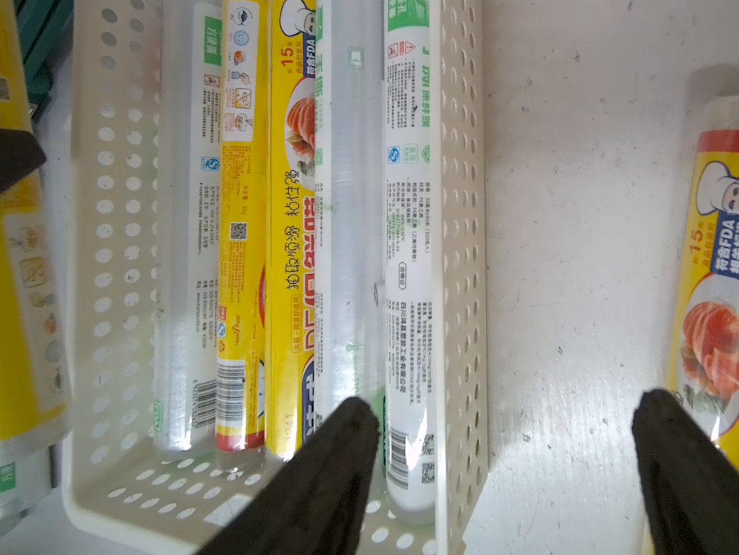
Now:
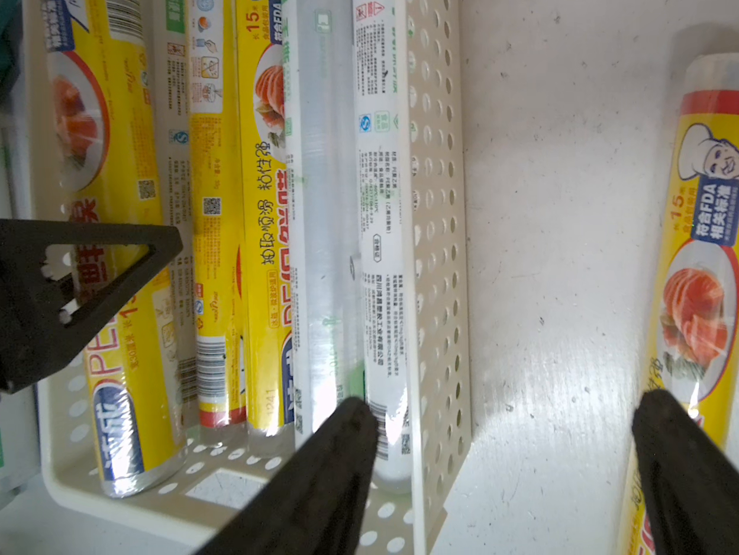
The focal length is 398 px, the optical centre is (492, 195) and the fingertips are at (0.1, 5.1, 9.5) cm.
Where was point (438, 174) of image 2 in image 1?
[463, 204]
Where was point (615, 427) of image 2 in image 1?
[633, 460]
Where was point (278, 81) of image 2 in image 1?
[310, 113]
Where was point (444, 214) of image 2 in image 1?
[467, 243]
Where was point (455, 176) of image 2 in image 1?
[477, 206]
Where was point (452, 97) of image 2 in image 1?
[476, 130]
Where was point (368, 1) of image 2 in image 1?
[399, 40]
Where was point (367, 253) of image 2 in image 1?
[391, 280]
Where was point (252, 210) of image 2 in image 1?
[278, 236]
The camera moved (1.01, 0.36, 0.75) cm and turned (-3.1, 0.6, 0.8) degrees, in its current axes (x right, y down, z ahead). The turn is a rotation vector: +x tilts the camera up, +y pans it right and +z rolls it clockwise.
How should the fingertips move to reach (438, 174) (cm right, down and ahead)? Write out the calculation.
In image 1: (463, 204)
Lens distortion: small
Without the rotation = (463, 204) rotated by (3.1, -0.6, -0.8) degrees = (459, 183)
Disparity in x = 459 - 438 = 21 px
Pixels from centre = 459 - 492 = -33 px
Depth = (focal length · move right - pixels from centre · move ahead) / disparity = (398 · 1.01 - (-33) · 0.75) / 21 = (401.98 - (-24.75)) / 21 = 426.73 / 21 = 20.3 cm
Right of the camera = (x - centre x) · depth / focal length = (438 - 492) · 20.3 / 398 = -2.8 cm
Down from the camera = (y - centre y) · depth / focal length = (174 - 195) · 20.3 / 398 = -1.1 cm
From the fingertips = (right, down, depth) - fingertips = (-2.8, -1.1, 20.3) - (0.1, 5.1, 9.5) = (-2.9, -6.2, 10.8) cm
Between the fingers? no
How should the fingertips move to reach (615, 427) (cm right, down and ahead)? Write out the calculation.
In image 1: (633, 460)
Lens distortion: small, but non-square pixels can throw off triangulation
Depth by eye ≈ 22.5 cm
Right of the camera ≈ 6.9 cm
Down from the camera ≈ 12.3 cm
From the fingertips = (right, down, depth) - fingertips = (6.9, 12.3, 22.5) - (0.1, 5.1, 9.5) = (6.8, 7.2, 13.0) cm
Between the fingers? no
